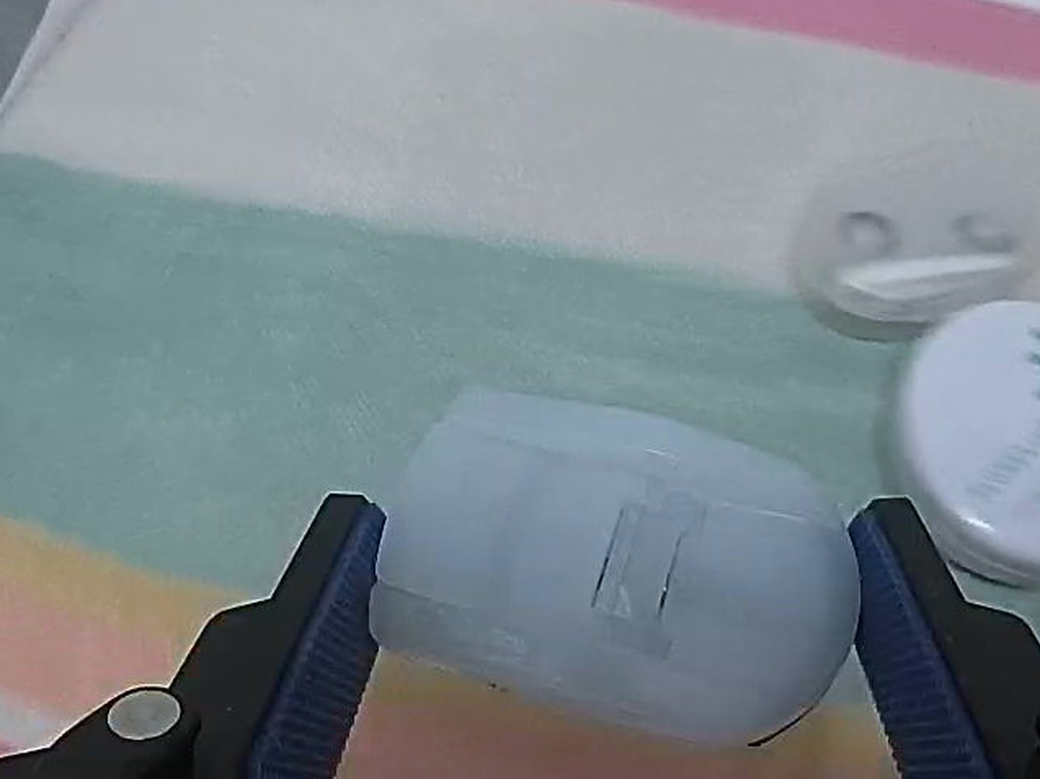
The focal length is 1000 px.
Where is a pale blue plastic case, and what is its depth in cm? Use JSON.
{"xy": [619, 585], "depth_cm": 10.8}
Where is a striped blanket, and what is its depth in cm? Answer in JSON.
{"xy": [456, 144], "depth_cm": 22.2}
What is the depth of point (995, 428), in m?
0.17
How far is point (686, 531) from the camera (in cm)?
11.1
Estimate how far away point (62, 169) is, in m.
0.21
